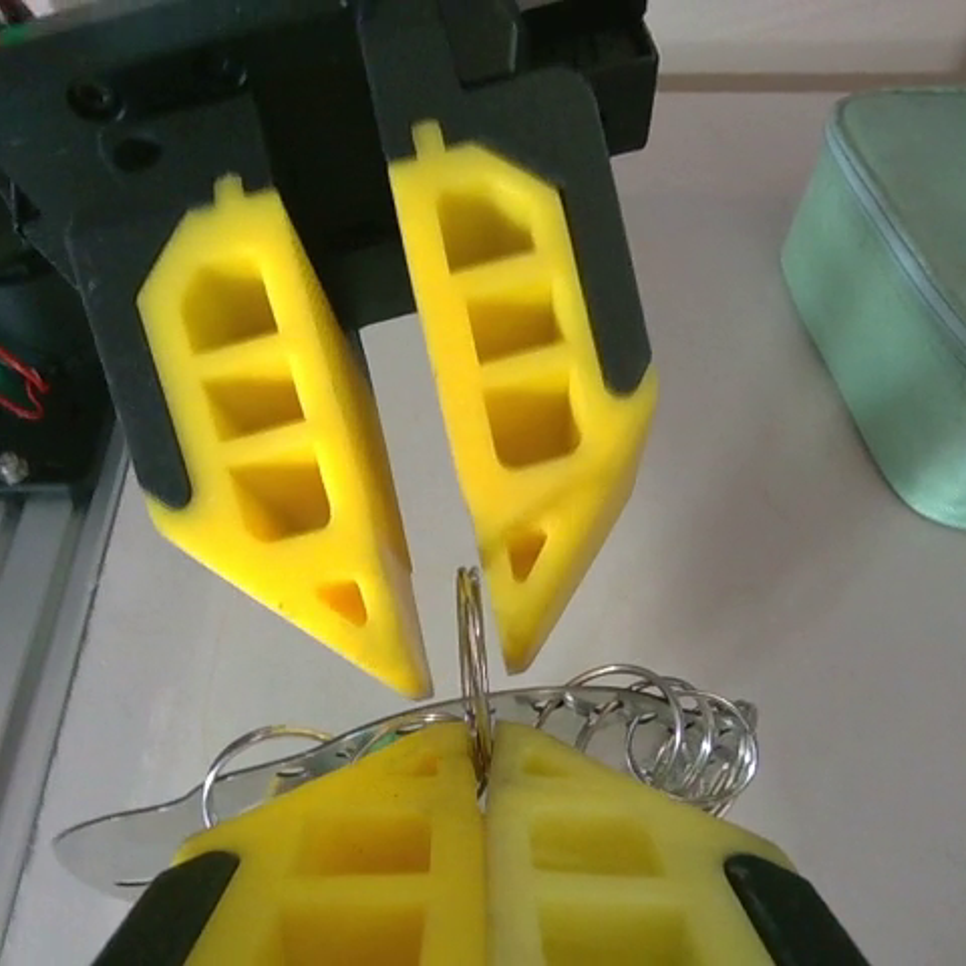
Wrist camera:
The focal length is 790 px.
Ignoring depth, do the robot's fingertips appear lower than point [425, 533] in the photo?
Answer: Yes.
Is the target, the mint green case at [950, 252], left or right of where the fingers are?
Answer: Right.
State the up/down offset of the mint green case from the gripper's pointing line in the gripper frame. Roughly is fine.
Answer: 0.01 metres up.
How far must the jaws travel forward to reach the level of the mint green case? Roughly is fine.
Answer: Roughly 0.28 metres.
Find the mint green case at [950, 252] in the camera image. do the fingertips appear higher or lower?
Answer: Lower.
